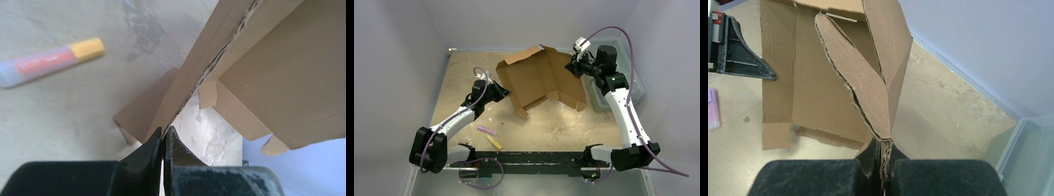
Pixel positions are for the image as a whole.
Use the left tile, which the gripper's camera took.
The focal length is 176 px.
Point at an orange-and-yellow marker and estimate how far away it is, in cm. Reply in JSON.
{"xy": [48, 61], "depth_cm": 19.0}
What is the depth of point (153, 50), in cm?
33.2
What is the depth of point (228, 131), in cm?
62.2
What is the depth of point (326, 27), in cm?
24.5
